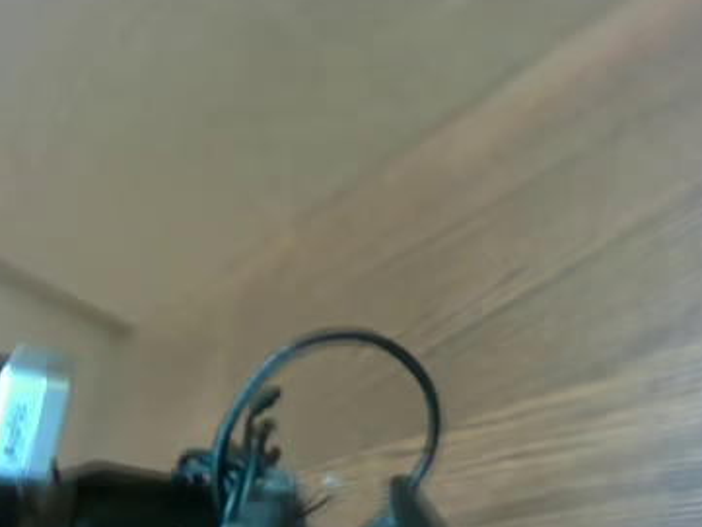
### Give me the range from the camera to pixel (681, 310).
About 417 millimeters from the camera.

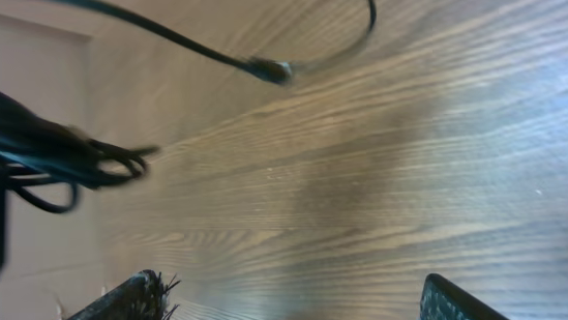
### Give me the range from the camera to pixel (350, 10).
About 347 millimeters from the camera.

